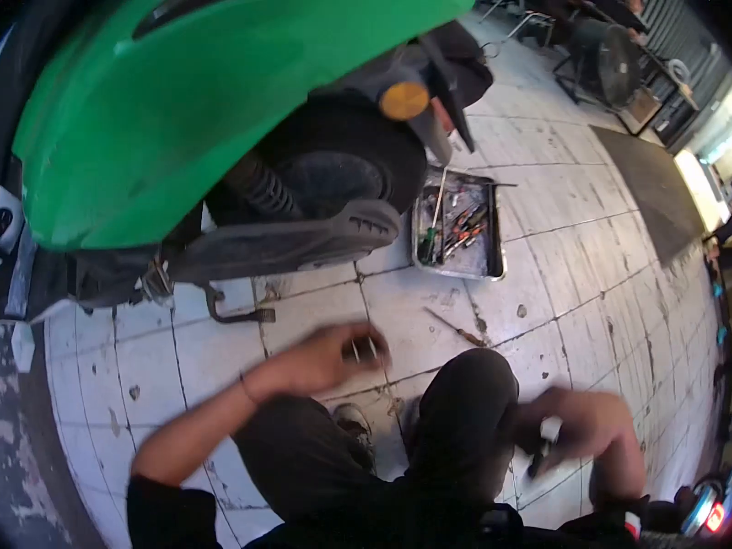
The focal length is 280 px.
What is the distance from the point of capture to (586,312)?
0.784 m

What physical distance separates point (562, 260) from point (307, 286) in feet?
2.896

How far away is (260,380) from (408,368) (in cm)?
54.3

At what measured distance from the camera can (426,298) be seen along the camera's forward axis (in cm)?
77.2

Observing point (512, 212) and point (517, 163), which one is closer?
point (512, 212)

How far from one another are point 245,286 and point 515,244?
855mm

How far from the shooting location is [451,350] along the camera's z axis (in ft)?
2.409

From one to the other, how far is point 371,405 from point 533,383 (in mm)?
505

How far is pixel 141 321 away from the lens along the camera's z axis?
0.691 m

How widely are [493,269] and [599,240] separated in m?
0.653

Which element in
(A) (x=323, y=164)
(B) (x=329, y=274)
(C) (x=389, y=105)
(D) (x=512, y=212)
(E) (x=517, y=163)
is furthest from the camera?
(E) (x=517, y=163)

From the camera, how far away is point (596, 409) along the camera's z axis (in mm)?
152

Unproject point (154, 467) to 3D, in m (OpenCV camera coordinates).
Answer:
(-0.273, 0.247, 0.219)

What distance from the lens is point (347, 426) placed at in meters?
0.591

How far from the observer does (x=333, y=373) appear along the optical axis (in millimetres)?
260

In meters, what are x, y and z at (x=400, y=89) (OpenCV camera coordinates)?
(0.038, -0.199, 0.253)

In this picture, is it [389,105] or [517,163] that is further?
[517,163]

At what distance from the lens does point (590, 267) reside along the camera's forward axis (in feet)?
2.763

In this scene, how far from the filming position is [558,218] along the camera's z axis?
2.922 ft

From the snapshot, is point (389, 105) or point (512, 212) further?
point (512, 212)

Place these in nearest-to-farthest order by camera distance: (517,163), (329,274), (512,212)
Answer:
(329,274)
(512,212)
(517,163)

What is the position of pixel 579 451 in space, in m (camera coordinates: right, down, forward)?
(0.179, 0.143, 0.145)

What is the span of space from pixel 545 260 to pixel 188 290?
117.5 centimetres
